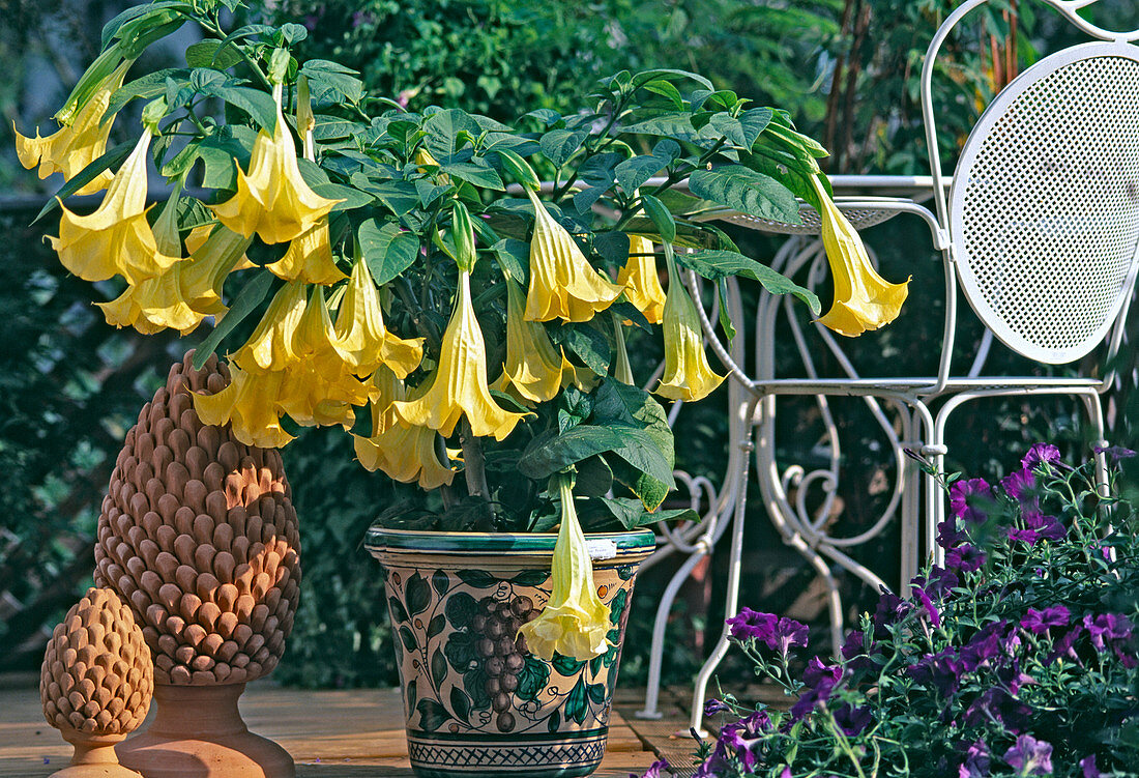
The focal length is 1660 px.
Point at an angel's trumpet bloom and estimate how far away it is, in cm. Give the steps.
Position in the image: (571, 597)
Edges: (568, 481), (568, 656)
Size in the image = 656 - 481 = 175 px
Real size: about 21.6 cm
Distance = focal length * real size / size in the image = 1660 * 21.6 / 175 = 204.9 cm
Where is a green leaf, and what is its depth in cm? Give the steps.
Position in the image: (747, 270)
Edges: (678, 253), (818, 298)
Size in the image = sqrt((818 - 678)^2 + (298 - 253)^2) = 147 px
Real size: about 19.0 cm
Distance = focal length * real size / size in the image = 1660 * 19.0 / 147 = 214.6 cm
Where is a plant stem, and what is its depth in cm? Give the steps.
Position in the image: (473, 461)
Edges: (464, 415), (480, 495)
Size in the image = sqrt((480 - 464)^2 + (495 - 415)^2) = 82 px
Real size: about 11.0 cm
Distance = focal length * real size / size in the image = 1660 * 11.0 / 82 = 222.7 cm
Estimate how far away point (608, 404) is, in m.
2.159
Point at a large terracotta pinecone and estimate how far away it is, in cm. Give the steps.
Position in the image: (200, 539)
Edges: (170, 370), (227, 683)
Size in the image = sqrt((227 - 170)^2 + (683 - 370)^2) = 318 px
Real size: about 41.1 cm
Distance = focal length * real size / size in the image = 1660 * 41.1 / 318 = 214.5 cm
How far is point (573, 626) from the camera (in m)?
2.036
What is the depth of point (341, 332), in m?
2.009
